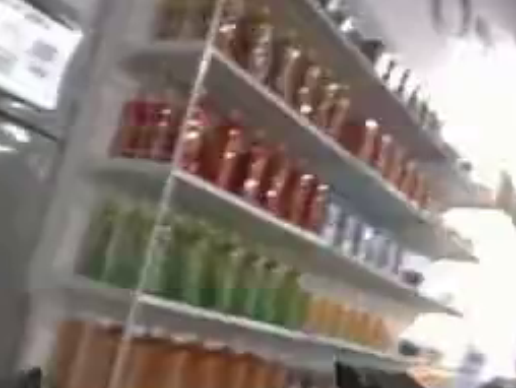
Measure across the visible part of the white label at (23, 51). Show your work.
True size ≈ 8.7 cm
Endpoints: (8, 93), (39, 11)
Apparent size = √((39 − 8)² + (93 − 11)²) = 88 px
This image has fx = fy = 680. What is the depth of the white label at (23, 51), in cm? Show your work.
Depth = focal length × true size ÷ apparent size = 680 × 8.7 ÷ 88 = 67.2 cm
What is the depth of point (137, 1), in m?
1.827
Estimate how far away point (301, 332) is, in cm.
235.8
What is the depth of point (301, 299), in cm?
233.0
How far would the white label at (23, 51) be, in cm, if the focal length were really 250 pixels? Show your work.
Depth = focal length × true size ÷ apparent size = 250 × 8.7 ÷ 88 = 24.7 cm
